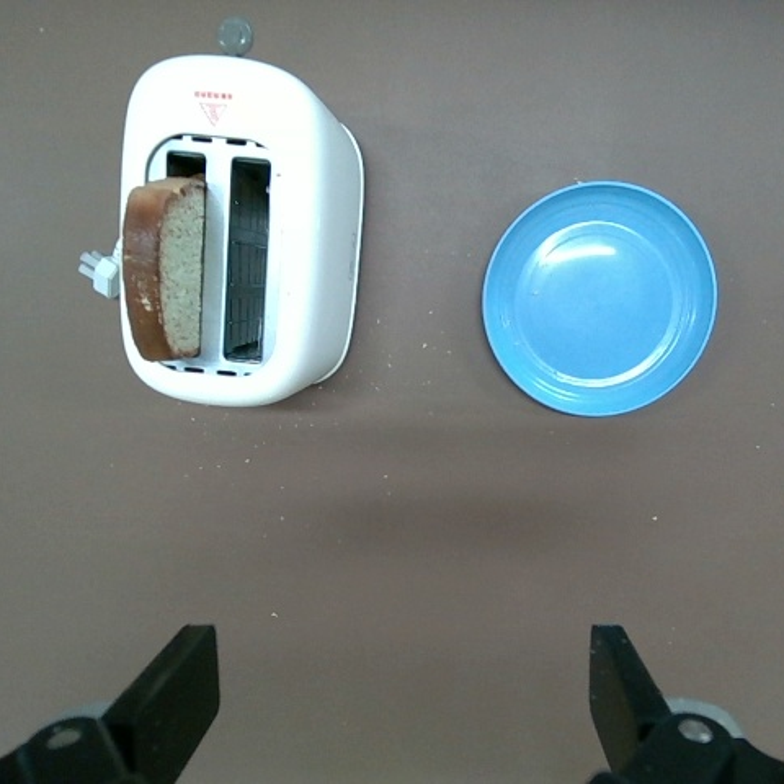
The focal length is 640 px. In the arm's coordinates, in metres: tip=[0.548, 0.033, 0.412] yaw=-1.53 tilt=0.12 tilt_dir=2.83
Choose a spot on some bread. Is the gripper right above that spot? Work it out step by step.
Bread: pixel (164, 227)
Spot straight below the gripper: (454, 376)
Gap right in the image ~ -0.149 m
Gap up in the image ~ 0.119 m
Image right, in the arm's axes = (cos(yaw), sin(yaw)) = (cos(-1.53), sin(-1.53)) = (0.041, -0.999)
Image up, in the arm's axes = (-sin(yaw), cos(yaw)) = (0.999, 0.041)
Move = gap right * image right + gap up * image up = -0.149 * (0.041, -0.999) + 0.119 * (0.999, 0.041) = (0.113, 0.154) m
Goal = tip + move = (0.548, 0.033) + (0.113, 0.154) = (0.661, 0.187) m
Length of the move = sqrt(0.113**2 + 0.154**2) = 0.191 m
Lined up (within 0.02 m)? 0.191 >= 0.02, so no
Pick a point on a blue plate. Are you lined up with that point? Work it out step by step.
Blue plate: pixel (601, 278)
Spot straight below the gripper: (454, 376)
Gap right in the image ~ 0.131 m
Gap up in the image ~ 0.086 m
Image right, in the arm's axes = (cos(yaw), sin(yaw)) = (cos(-1.53), sin(-1.53)) = (0.041, -0.999)
Image up, in the arm's axes = (-sin(yaw), cos(yaw)) = (0.999, 0.041)
Move = gap right * image right + gap up * image up = 0.131 * (0.041, -0.999) + 0.086 * (0.999, 0.041) = (0.091, -0.127) m
Goal = tip + move = (0.548, 0.033) + (0.091, -0.127) = (0.639, -0.094) m
Length of the move = sqrt(0.091**2 + (-0.127)**2) = 0.156 m
Lined up (within 0.02 m)? 0.156 >= 0.02, so no
